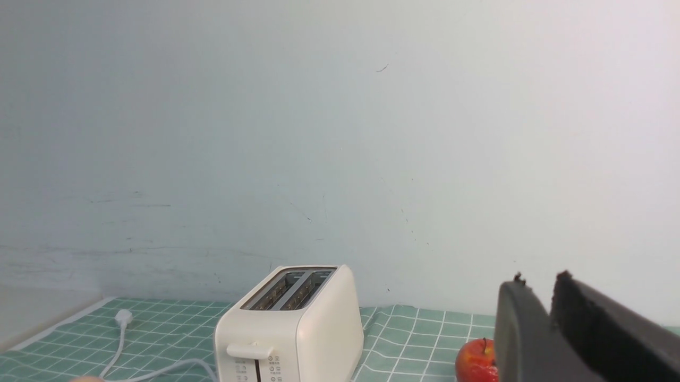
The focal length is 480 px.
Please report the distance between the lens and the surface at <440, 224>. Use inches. 34.2 in.
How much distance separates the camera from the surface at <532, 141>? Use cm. 78.2 cm.
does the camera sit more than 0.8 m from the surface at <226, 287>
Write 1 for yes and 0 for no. 1
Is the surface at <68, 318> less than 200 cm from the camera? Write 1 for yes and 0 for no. 1
